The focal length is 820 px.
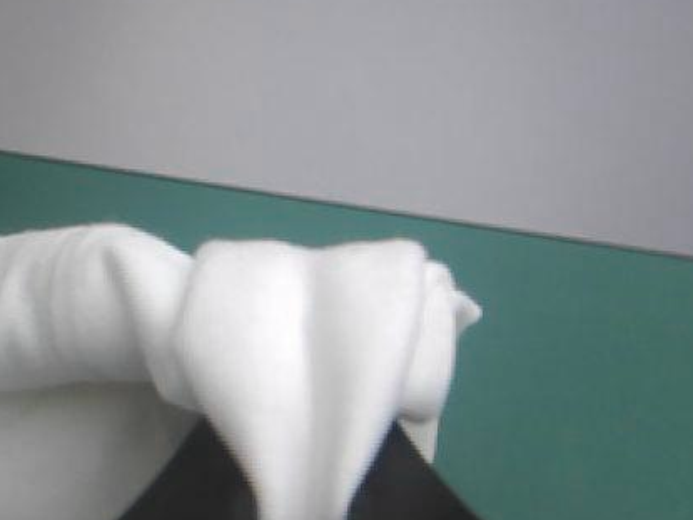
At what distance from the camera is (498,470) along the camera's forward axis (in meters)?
0.40

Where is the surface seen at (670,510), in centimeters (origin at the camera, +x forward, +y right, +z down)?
(41.1, 15.1, 11.7)

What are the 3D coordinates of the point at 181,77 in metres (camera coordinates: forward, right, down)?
(0.490, -0.100, -0.111)

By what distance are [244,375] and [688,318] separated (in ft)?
1.43

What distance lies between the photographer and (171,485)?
0.09 metres

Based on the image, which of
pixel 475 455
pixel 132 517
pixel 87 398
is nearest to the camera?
pixel 132 517

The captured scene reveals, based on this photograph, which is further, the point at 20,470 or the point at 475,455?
the point at 475,455

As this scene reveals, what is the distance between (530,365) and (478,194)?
11.4 centimetres

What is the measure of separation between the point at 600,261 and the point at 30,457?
0.41 meters

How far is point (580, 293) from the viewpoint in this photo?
1.543ft

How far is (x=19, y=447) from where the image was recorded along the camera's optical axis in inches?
4.94

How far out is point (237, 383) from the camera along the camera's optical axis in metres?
0.10

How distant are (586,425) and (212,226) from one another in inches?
8.40

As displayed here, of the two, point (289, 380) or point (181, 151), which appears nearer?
point (289, 380)

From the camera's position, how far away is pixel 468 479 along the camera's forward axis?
0.39 meters

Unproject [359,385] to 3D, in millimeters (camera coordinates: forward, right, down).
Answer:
(94, 1, 14)

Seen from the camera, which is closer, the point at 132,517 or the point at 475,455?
the point at 132,517

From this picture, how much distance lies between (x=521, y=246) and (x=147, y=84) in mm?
238

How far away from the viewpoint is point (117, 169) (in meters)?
0.44

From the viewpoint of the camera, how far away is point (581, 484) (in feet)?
1.33

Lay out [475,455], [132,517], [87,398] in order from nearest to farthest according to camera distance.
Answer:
1. [132,517]
2. [87,398]
3. [475,455]

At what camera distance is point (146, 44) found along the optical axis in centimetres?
49.9

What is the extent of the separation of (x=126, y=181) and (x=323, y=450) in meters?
0.37
